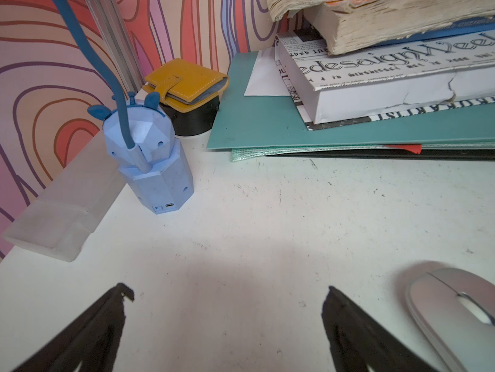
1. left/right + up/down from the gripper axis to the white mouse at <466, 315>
Right by 147 mm, down by 35 mm.
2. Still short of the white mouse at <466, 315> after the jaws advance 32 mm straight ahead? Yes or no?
No.
